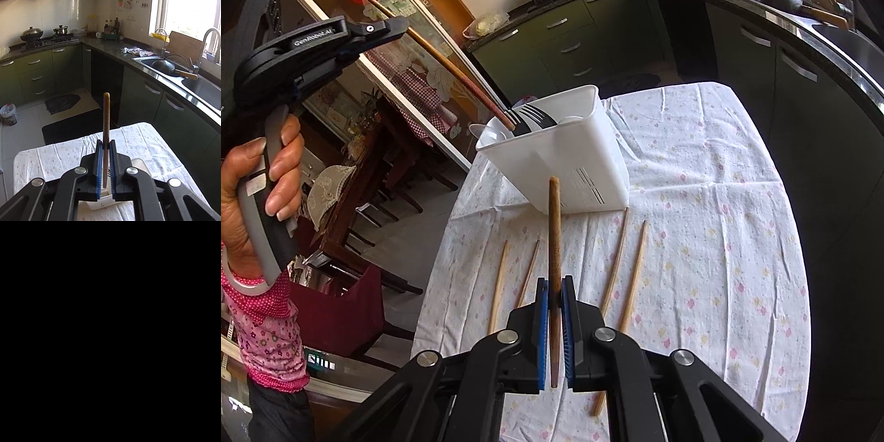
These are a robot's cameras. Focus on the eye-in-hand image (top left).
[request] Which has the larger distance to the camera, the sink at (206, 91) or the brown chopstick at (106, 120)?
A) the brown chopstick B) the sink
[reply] B)
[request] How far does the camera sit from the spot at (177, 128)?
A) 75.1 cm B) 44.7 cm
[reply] A)
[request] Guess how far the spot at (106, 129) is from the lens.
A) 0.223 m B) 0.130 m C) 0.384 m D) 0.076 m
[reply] B)
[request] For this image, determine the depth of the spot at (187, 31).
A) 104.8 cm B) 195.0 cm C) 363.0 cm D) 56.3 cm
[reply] A)
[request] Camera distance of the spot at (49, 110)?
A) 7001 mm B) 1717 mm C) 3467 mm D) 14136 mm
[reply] B)
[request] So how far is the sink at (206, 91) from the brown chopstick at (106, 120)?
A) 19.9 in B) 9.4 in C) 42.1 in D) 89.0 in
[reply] C)
